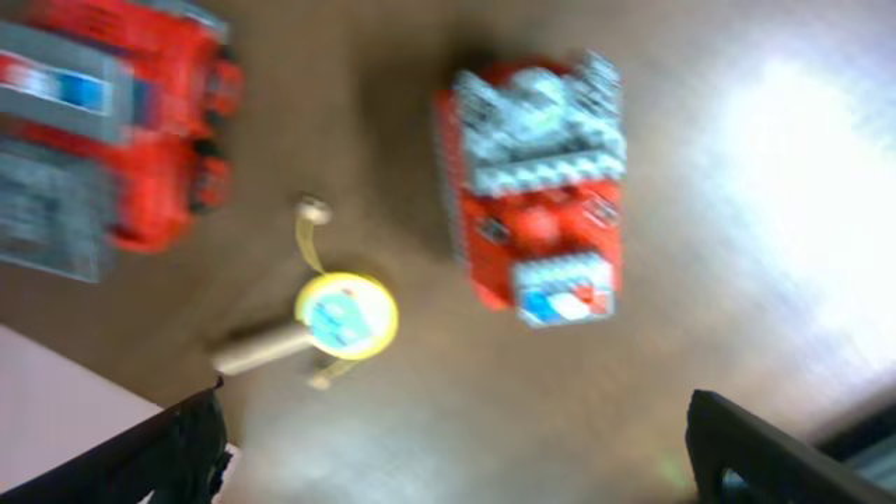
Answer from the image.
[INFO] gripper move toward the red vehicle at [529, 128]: Right by 2.9 centimetres; up by 4.4 centimetres; forward by 9.0 centimetres
